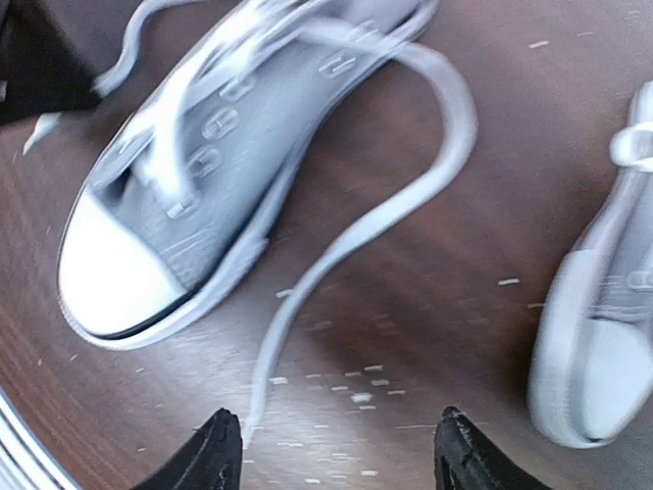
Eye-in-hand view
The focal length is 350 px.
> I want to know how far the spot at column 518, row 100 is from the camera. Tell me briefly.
The depth of the spot at column 518, row 100 is 162 millimetres.
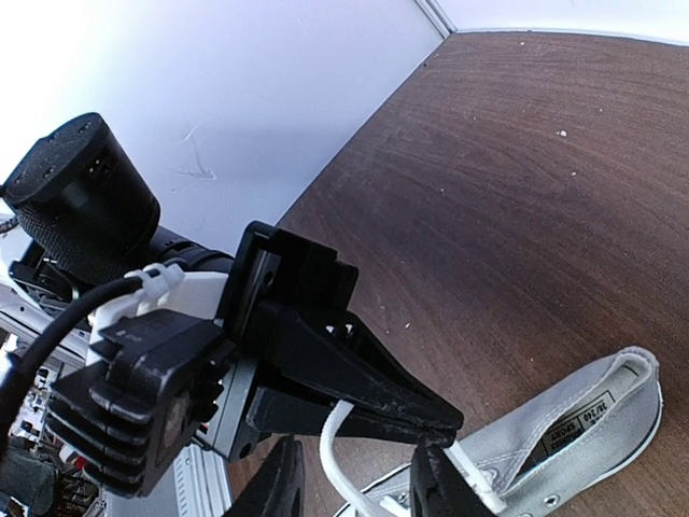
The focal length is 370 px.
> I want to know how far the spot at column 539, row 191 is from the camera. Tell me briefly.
The depth of the spot at column 539, row 191 is 289 millimetres.
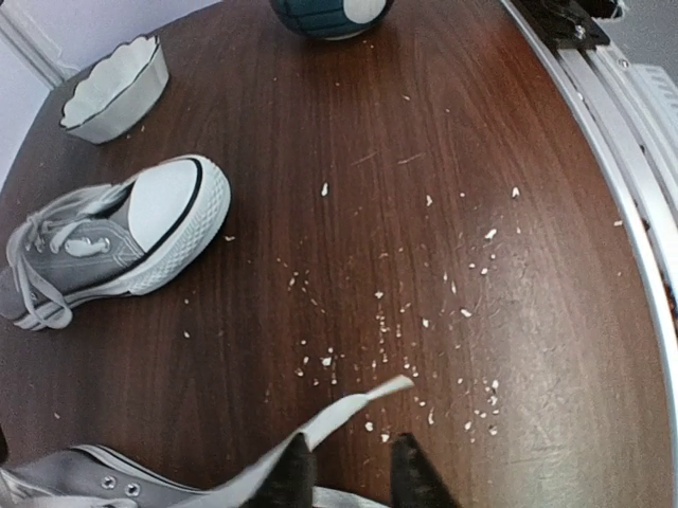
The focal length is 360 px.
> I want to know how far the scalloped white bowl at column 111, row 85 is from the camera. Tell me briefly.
The depth of the scalloped white bowl at column 111, row 85 is 329 millimetres.
